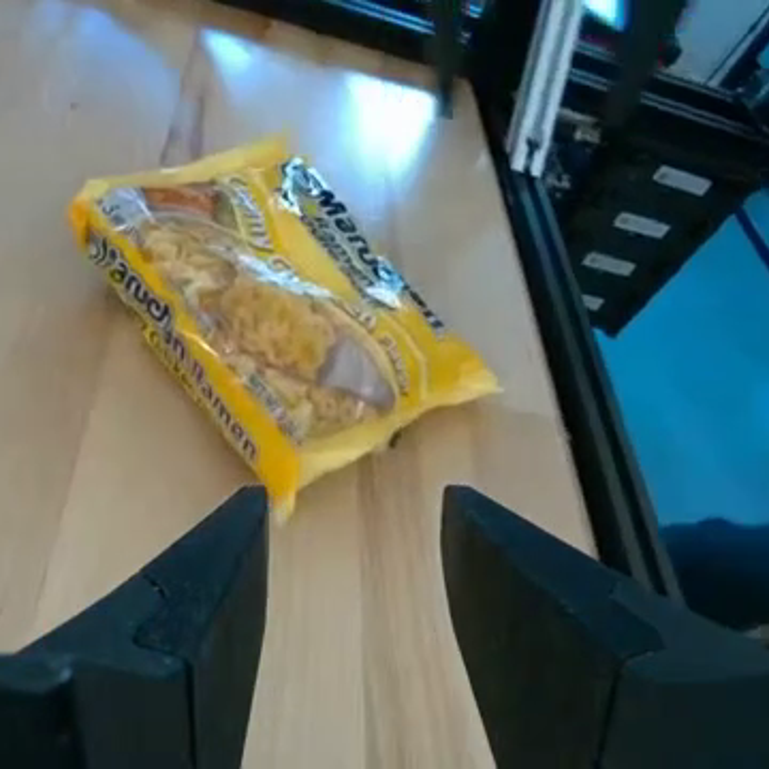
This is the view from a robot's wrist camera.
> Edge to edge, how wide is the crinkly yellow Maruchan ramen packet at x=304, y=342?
Maybe 12.7 cm.
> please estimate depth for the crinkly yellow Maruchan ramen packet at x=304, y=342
Close to 22.4 cm.
